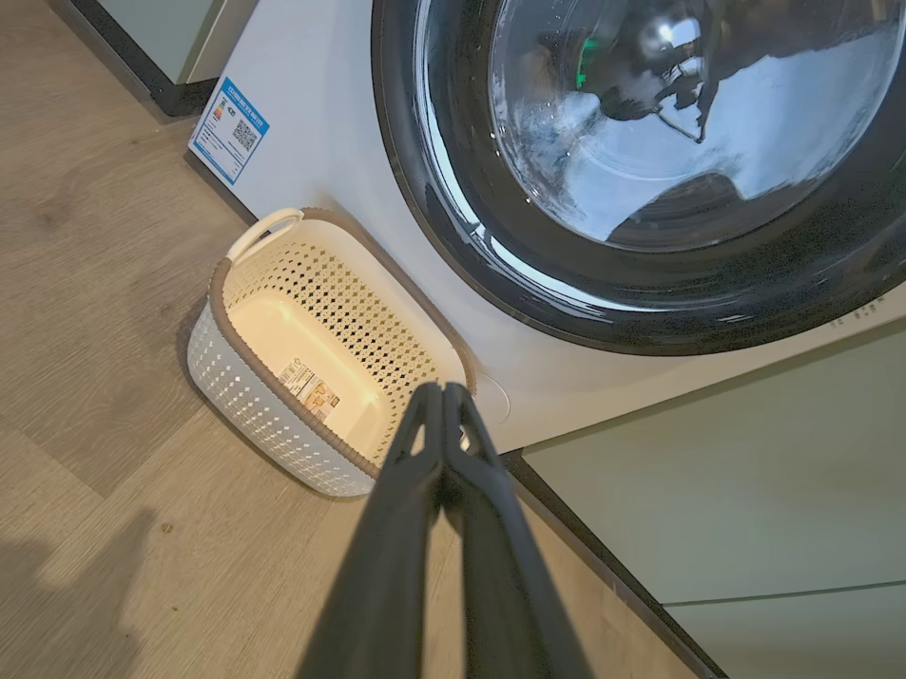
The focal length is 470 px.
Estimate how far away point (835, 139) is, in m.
0.34
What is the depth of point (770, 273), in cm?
38.7
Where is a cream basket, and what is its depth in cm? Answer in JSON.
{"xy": [324, 335], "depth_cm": 61.9}
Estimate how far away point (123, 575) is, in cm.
37.9
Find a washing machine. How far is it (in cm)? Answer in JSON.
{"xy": [675, 186], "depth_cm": 41.7}
